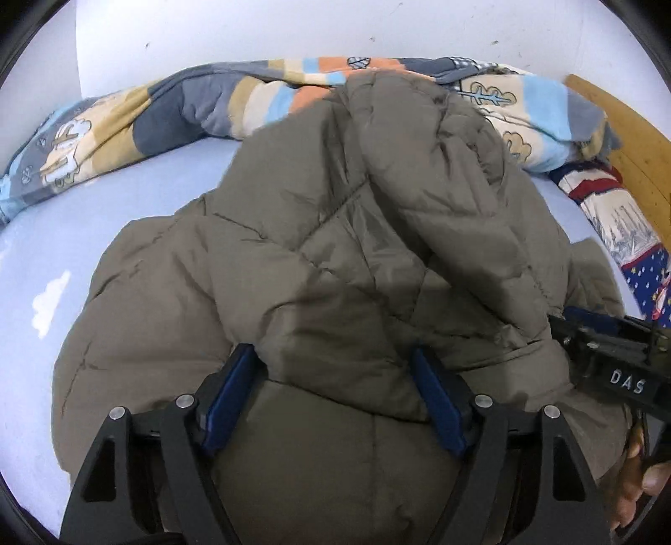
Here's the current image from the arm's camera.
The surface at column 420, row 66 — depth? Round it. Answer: The range from the camera to the surface at column 420, row 66 is 36 centimetres.
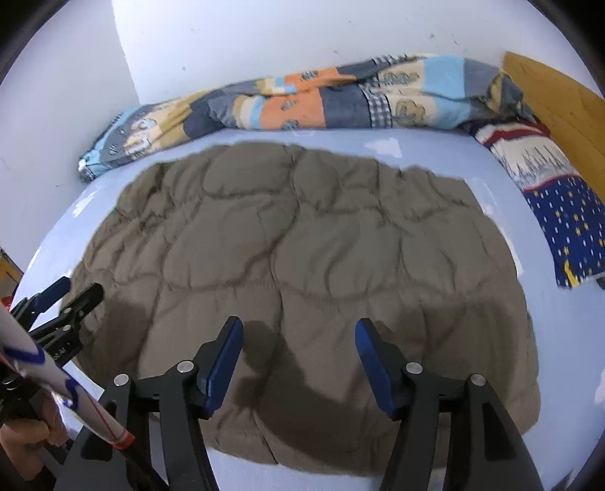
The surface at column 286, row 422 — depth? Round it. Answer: The range from the camera to the surface at column 286, row 422 is 11 centimetres.
